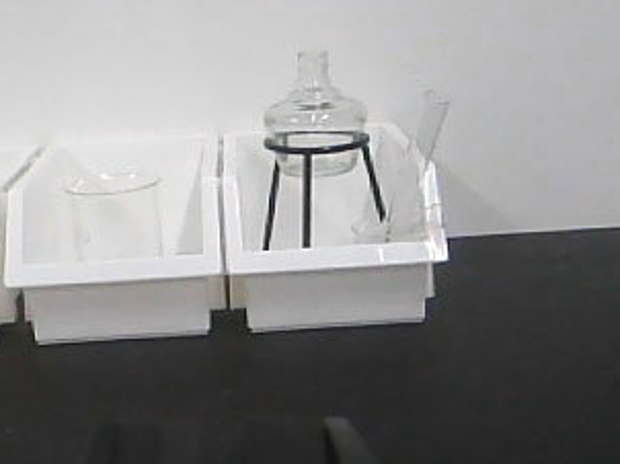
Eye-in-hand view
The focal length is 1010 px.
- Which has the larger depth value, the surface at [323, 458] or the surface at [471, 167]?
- the surface at [471, 167]
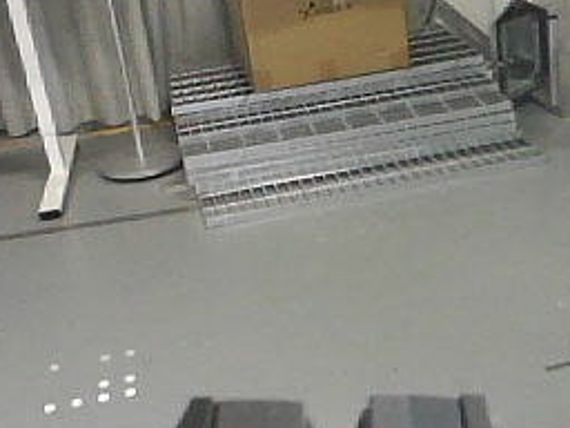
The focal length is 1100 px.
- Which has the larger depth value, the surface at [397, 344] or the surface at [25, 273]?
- the surface at [25, 273]
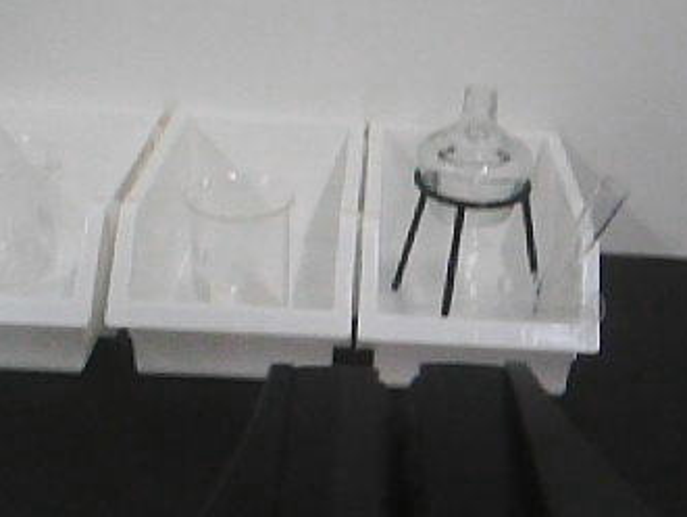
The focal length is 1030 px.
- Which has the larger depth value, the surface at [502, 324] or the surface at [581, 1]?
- the surface at [581, 1]
